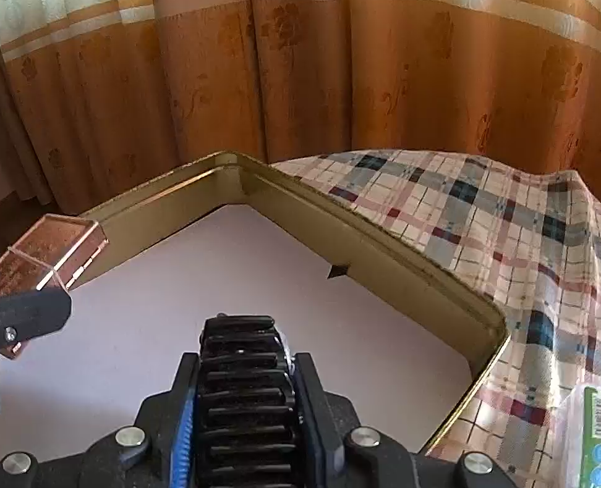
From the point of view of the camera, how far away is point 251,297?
20.1 cm

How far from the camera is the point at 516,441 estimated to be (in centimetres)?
14.2

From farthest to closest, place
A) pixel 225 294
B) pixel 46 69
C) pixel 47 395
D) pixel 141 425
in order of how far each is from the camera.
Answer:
pixel 46 69
pixel 225 294
pixel 47 395
pixel 141 425

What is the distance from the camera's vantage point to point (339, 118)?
1.993ft

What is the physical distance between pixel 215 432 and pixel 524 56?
0.568 meters

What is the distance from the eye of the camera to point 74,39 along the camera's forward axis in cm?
73.1

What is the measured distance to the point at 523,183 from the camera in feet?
0.965

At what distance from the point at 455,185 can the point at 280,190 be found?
153 mm

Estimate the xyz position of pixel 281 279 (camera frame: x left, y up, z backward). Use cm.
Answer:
(1.1, -2.0, -21.0)

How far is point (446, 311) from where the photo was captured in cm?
16.0

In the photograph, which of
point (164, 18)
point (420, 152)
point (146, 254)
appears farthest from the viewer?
point (164, 18)

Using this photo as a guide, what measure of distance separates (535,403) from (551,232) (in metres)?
0.149

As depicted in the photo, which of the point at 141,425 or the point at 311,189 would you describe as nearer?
the point at 141,425

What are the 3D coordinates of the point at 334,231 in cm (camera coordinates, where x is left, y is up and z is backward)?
(-1.8, 0.7, -20.3)

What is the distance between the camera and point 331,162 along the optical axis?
1.046ft

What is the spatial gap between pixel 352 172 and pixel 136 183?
2.837 ft

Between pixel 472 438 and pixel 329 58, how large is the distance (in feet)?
1.800

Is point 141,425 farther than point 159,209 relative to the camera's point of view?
No

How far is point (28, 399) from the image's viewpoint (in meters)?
0.142

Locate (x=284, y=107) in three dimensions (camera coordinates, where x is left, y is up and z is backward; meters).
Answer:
(0.023, 0.245, -0.654)

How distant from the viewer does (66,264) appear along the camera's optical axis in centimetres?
13.7

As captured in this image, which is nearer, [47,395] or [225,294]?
[47,395]

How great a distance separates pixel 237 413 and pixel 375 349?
0.103 metres
